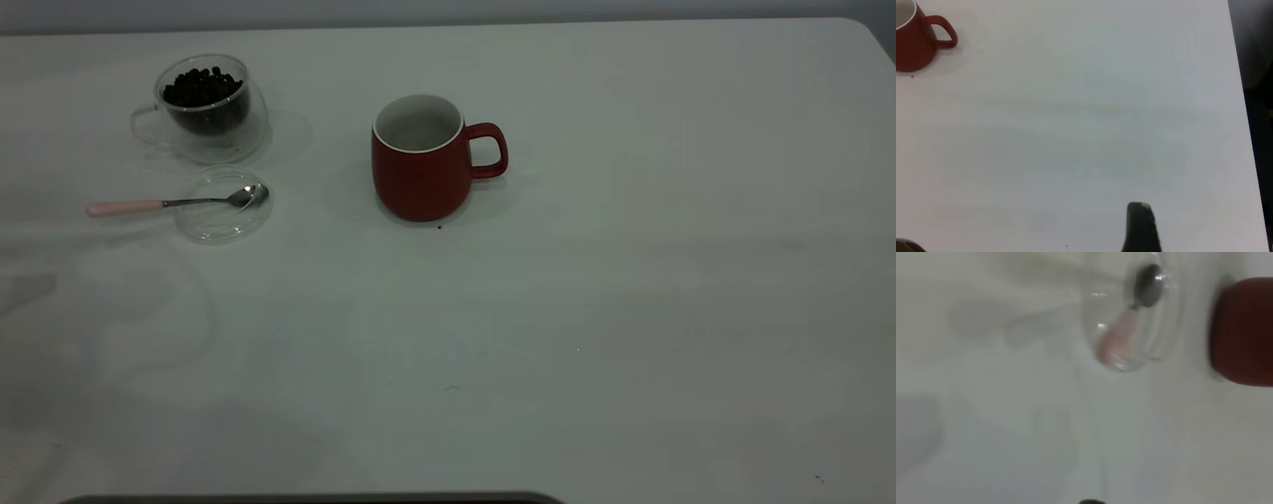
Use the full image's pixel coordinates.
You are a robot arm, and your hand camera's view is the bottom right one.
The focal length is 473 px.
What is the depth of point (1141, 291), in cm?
30.1
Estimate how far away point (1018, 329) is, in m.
0.222
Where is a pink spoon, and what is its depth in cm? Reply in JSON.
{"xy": [1123, 331], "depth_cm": 29.5}
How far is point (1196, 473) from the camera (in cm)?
44.2
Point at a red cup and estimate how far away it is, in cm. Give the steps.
Location: (1250, 331)
Opposite edges: (1246, 279), (1246, 384)
Span in pixels = 384 - 279 = 105 px
True span: about 8.8 cm
Depth = focal length * true span / span in pixels = 473 * 8.8 / 105 = 39.6 cm
